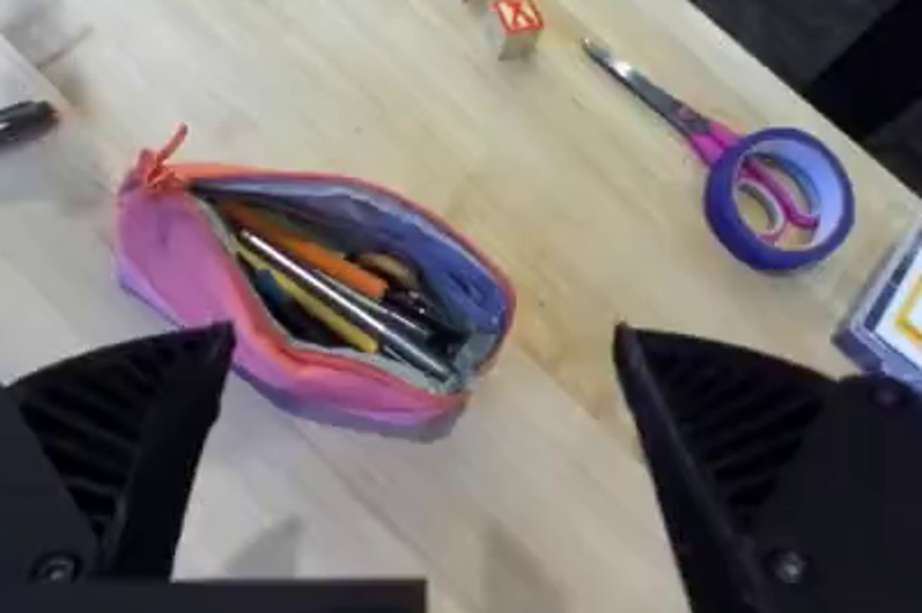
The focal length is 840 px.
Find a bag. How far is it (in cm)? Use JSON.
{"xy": [337, 383], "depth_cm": 42.5}
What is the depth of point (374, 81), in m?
0.57
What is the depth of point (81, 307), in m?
0.48
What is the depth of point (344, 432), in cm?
48.4
